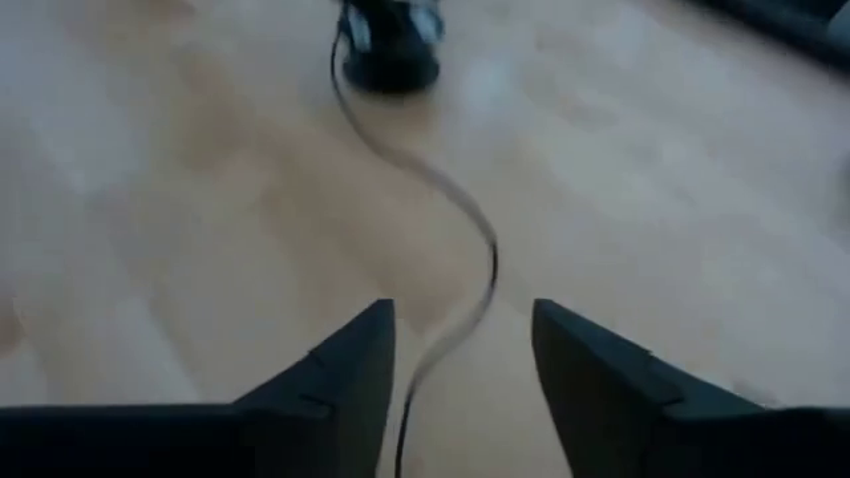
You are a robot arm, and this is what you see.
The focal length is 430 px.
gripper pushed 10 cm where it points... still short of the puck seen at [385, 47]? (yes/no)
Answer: Yes.
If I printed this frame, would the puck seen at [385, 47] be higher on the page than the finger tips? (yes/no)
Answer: Yes.
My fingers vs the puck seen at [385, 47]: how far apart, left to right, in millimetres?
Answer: Left: 38 mm.
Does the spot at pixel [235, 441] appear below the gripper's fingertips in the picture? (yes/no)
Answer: Yes.
